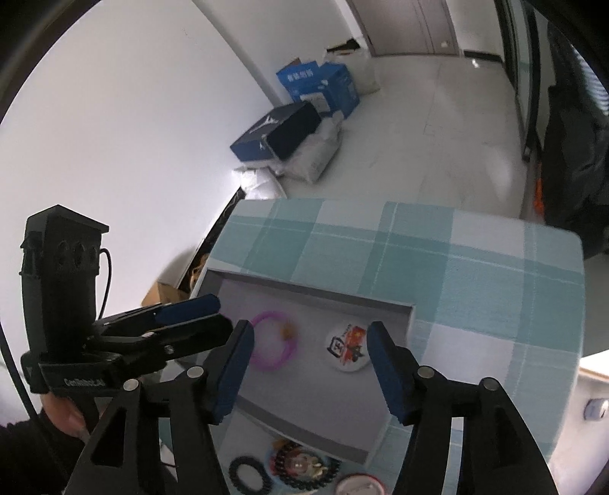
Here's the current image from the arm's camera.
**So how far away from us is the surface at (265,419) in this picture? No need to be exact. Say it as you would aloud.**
five inches

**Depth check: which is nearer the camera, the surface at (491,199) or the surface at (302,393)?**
the surface at (302,393)

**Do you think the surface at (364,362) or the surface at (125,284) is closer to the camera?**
the surface at (364,362)

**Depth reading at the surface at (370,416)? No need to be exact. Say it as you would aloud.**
six inches

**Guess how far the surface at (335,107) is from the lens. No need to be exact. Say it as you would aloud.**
forty-one inches

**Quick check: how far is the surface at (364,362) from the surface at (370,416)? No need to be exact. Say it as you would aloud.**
two inches

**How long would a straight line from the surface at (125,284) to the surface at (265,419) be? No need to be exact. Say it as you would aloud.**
thirty-seven inches

